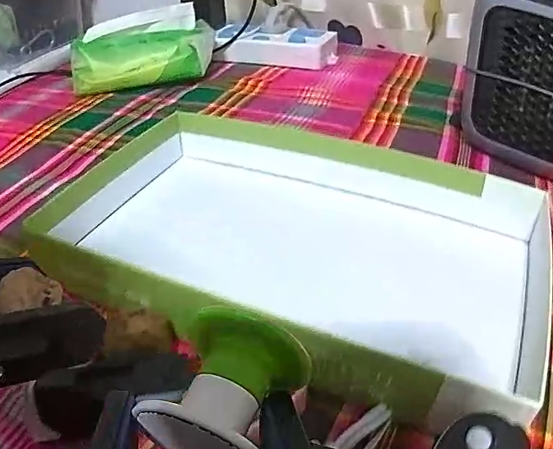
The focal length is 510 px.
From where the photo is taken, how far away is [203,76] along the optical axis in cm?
50.0

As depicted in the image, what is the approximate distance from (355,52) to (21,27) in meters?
0.45

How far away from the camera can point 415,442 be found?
0.571 ft

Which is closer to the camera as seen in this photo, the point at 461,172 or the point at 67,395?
the point at 67,395

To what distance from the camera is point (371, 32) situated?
58.1 cm

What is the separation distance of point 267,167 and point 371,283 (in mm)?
114

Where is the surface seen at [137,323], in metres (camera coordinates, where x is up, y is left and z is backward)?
(-0.039, 0.055, -0.193)

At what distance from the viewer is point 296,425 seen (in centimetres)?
9.9

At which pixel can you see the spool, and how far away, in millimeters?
[239,386], 108 millimeters

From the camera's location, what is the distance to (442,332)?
21.8cm

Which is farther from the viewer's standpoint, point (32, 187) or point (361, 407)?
point (32, 187)

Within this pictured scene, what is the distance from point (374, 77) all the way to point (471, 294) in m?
0.31

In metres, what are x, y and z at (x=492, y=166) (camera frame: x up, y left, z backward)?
(0.045, -0.160, -0.349)

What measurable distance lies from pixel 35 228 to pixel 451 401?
8.08 inches

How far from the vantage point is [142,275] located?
0.20 meters

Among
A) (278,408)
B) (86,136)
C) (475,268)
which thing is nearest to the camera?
(278,408)

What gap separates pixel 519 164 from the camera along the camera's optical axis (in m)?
0.34

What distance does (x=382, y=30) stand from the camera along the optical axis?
0.58 meters
